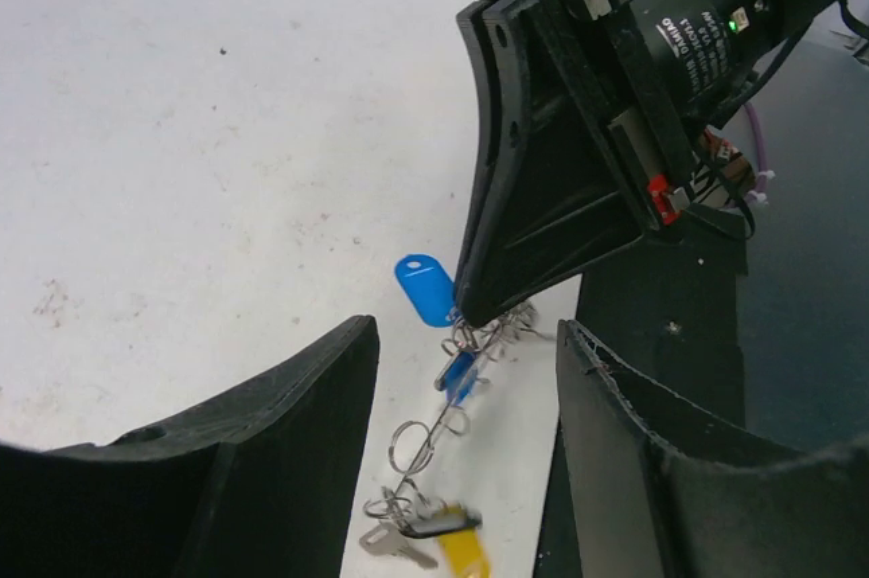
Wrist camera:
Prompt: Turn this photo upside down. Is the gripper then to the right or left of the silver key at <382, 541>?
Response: left

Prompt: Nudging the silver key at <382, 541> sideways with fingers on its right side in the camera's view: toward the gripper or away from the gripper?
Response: away from the gripper

